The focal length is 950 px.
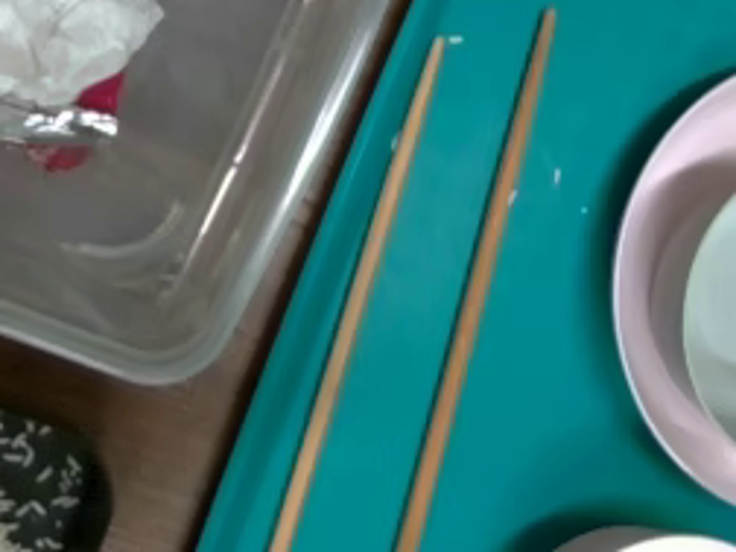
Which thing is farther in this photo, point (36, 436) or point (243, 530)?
point (243, 530)

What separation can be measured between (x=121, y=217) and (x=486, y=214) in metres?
0.135

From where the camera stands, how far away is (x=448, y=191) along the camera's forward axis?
360 millimetres

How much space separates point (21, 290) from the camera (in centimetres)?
32.7

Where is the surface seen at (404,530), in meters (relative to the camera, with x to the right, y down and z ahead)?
(0.014, 0.095, 0.364)

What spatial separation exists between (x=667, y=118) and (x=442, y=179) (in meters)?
0.099

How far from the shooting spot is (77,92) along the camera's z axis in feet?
0.924

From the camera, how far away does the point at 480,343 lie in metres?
0.367

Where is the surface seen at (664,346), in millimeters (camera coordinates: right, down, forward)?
(113, 26, 364)

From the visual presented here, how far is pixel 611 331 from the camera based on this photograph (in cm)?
37.8

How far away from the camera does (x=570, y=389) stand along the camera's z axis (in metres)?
0.376

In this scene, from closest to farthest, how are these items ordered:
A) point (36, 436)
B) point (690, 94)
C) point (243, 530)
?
1. point (36, 436)
2. point (243, 530)
3. point (690, 94)

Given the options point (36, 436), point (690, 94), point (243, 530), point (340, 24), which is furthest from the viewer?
point (690, 94)

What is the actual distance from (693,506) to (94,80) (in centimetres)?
28.4

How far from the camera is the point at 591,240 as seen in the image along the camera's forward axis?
374 millimetres

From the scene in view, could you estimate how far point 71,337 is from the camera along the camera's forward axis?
12.60 inches

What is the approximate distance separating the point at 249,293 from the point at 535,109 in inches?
5.29

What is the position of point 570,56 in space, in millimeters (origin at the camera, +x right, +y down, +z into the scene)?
(80, -87, 368)

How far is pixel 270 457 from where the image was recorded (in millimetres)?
351

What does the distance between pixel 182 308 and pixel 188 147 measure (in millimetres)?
57

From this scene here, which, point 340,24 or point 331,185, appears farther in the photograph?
point 331,185

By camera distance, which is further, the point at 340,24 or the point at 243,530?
the point at 243,530

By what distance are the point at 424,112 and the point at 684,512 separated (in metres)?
0.193
